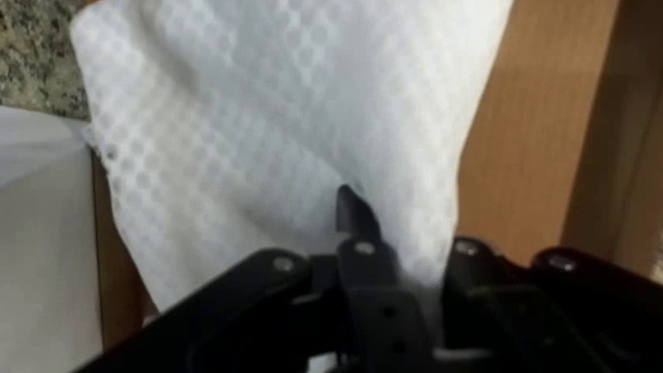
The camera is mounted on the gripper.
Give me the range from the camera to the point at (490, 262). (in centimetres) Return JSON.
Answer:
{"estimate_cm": 12.8}
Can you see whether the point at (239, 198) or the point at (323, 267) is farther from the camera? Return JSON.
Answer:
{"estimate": "point at (239, 198)"}
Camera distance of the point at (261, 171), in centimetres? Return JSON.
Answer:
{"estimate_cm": 17.2}
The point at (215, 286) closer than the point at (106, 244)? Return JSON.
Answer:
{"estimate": true}
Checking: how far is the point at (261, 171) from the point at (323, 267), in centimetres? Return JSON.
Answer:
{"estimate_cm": 5.1}
